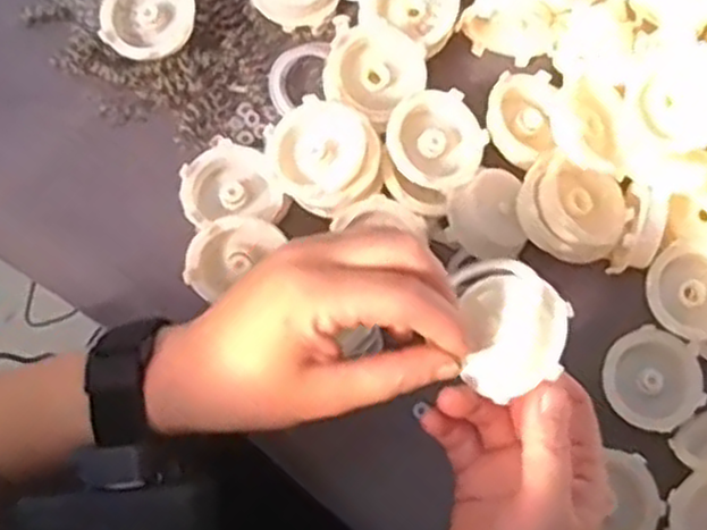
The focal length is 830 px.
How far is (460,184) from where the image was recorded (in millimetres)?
453

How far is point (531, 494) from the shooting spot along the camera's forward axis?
30.2cm

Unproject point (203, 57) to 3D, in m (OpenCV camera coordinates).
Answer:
(-0.086, -0.119, 0.492)

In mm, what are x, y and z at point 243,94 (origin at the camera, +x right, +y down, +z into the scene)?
(-62, -97, 488)

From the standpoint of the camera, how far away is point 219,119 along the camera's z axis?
1.591 feet

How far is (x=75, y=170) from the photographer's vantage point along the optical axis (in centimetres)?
47.7

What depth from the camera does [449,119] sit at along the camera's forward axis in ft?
1.530

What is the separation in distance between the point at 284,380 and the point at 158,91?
244 mm

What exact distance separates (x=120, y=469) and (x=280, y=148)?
0.208 meters

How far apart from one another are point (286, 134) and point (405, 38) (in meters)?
0.090

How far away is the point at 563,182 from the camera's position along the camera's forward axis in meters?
0.441

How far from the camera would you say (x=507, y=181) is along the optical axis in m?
0.451

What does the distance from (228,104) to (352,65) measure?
7.5 centimetres

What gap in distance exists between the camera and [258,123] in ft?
1.606

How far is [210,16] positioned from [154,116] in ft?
0.224

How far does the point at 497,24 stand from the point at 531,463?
298 mm

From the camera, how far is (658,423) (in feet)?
1.427

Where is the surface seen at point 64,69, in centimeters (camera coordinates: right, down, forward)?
(-16.9, -11.3, 50.2)
